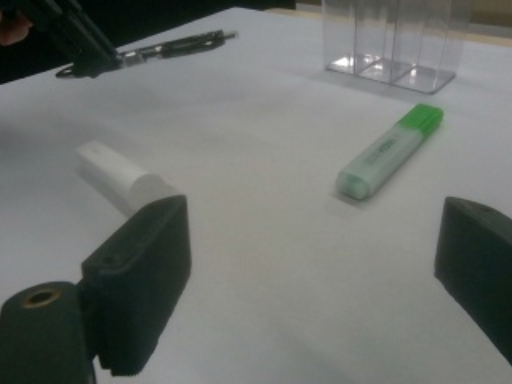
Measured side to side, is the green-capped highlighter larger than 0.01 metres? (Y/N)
Y
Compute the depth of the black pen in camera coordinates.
about 0.279 metres
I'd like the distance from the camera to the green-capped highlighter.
about 0.217 metres
